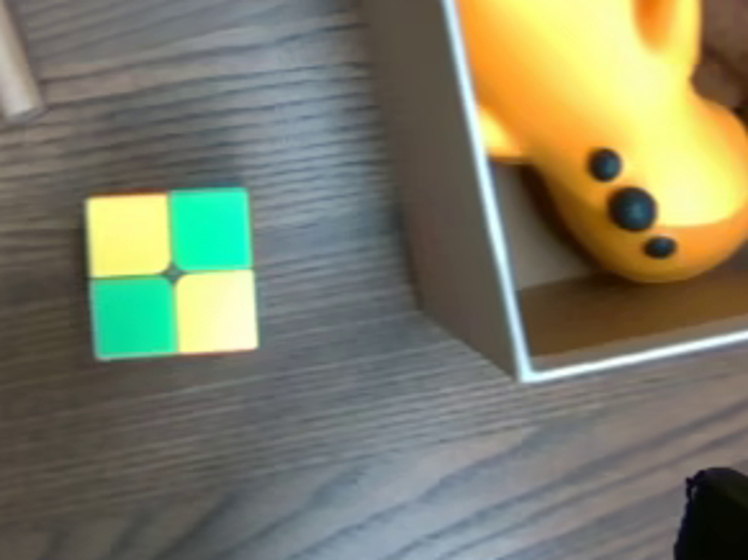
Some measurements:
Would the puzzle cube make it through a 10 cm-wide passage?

yes

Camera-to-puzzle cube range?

roughly 25.1 cm

